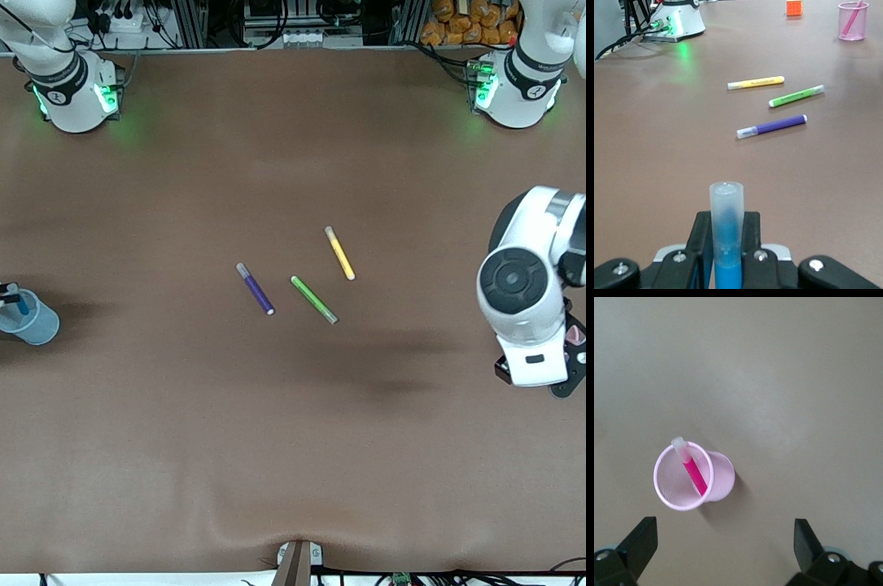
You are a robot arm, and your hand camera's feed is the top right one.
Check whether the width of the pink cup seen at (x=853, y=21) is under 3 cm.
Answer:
No.
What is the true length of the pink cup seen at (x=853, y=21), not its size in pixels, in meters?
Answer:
0.118 m.
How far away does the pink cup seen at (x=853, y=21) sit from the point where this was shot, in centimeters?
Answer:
97.2 cm.
